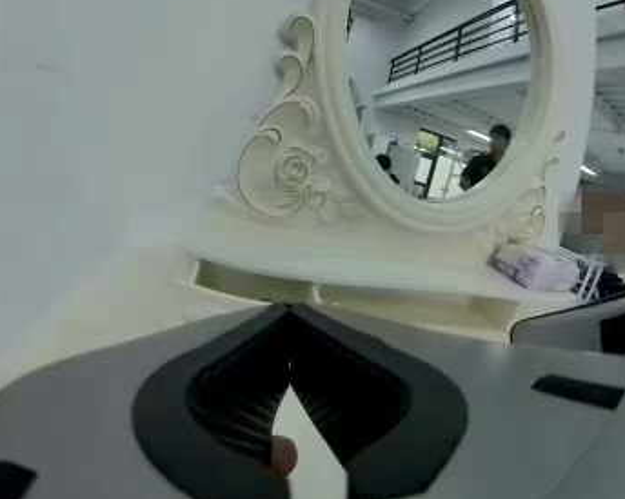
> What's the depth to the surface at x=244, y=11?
Approximately 0.306 m.
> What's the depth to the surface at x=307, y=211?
Approximately 0.425 m.
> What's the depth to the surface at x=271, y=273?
Approximately 0.308 m.
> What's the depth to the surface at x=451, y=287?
Approximately 0.396 m.
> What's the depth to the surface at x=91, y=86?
Approximately 0.308 m.
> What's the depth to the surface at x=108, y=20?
Approximately 0.266 m.
